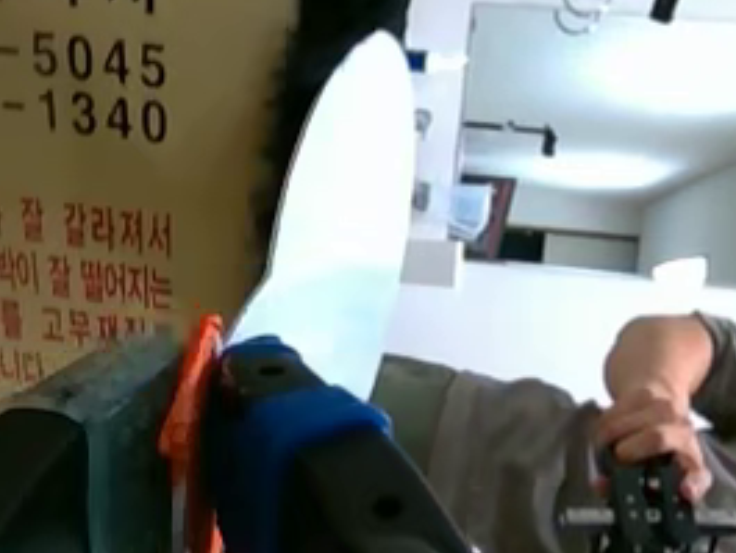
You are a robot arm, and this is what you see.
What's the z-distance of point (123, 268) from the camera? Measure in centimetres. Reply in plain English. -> About 15.9 centimeters from the camera.
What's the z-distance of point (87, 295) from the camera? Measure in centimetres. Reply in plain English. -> About 16.2 centimeters from the camera.
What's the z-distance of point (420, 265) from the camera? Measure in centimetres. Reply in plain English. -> About 220.3 centimeters from the camera.
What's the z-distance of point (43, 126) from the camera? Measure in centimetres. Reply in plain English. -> About 15.0 centimeters from the camera.
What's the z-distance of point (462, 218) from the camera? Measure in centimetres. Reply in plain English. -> About 249.0 centimeters from the camera.
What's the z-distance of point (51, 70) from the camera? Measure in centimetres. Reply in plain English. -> About 14.5 centimeters from the camera.
